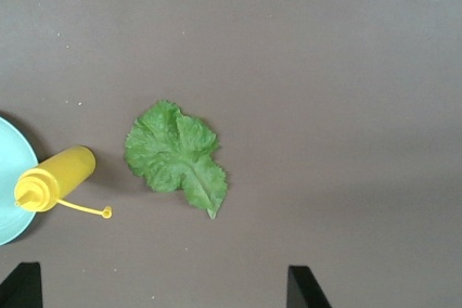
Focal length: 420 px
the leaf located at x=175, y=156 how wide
~14.2cm
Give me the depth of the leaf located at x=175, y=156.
~55.7cm
